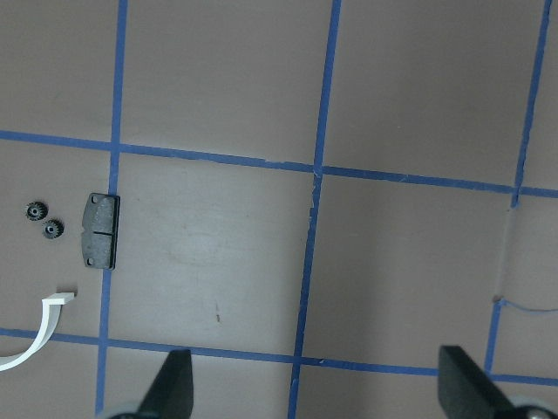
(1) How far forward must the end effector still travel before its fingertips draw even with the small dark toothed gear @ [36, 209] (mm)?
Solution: 317 millimetres
